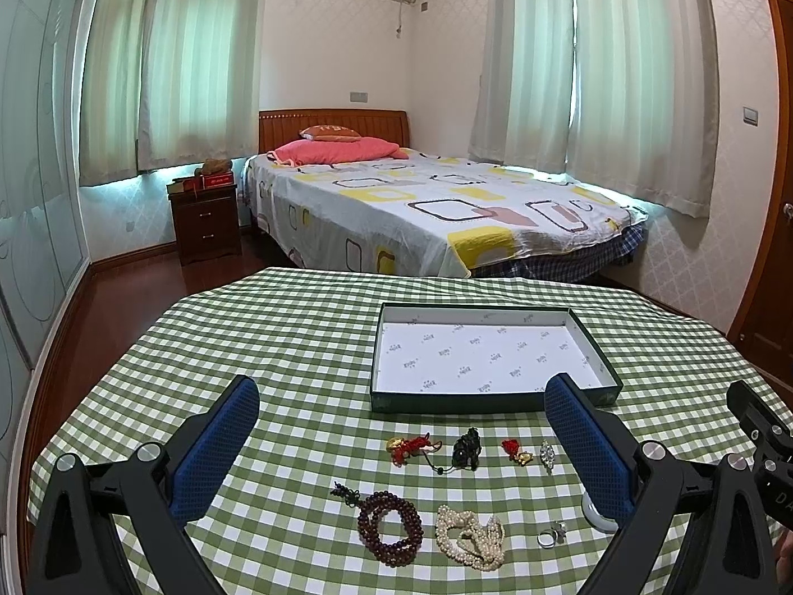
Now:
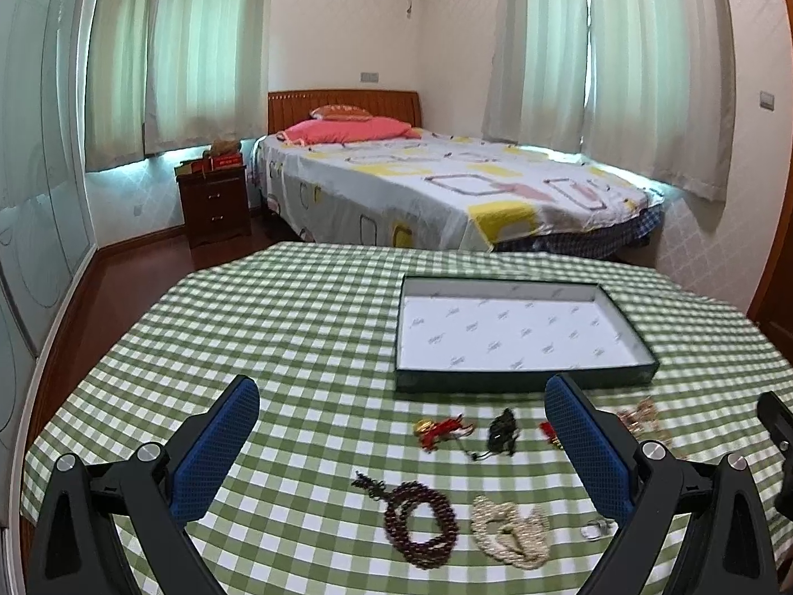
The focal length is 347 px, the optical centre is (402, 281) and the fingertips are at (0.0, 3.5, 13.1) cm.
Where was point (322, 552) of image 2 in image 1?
[305, 550]
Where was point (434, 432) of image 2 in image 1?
[404, 448]
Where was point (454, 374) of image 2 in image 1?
[425, 397]
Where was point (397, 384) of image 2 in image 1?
[373, 405]
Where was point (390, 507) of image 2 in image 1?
[363, 512]
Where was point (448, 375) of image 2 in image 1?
[419, 398]
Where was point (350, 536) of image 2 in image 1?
[329, 538]
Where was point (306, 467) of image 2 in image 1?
[291, 477]
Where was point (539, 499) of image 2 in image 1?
[497, 509]
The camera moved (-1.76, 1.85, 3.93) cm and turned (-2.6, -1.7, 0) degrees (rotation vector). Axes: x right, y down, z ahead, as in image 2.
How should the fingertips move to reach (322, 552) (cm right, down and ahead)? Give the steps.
Same point in image 1: (305, 550)
Lens distortion: too large to triangulate
Depth ≈ 19.3 cm
Right of the camera ≈ -5.9 cm
Down from the camera ≈ 20.0 cm
Offset = (right, down, depth) - fingertips = (-5.9, 20.0, 19.3) - (0.0, 3.5, 13.1) = (-5.9, 16.5, 6.2) cm
Between the fingers? no
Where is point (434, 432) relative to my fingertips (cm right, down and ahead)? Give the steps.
Same point in image 1: (404, 448)
Lens distortion: too large to triangulate
Depth ≈ 29.5 cm
Right of the camera ≈ 2.9 cm
Down from the camera ≈ 13.8 cm
Offset = (right, down, depth) - fingertips = (2.9, 13.8, 29.5) - (0.0, 3.5, 13.1) = (2.9, 10.3, 16.4) cm
Between the fingers? no
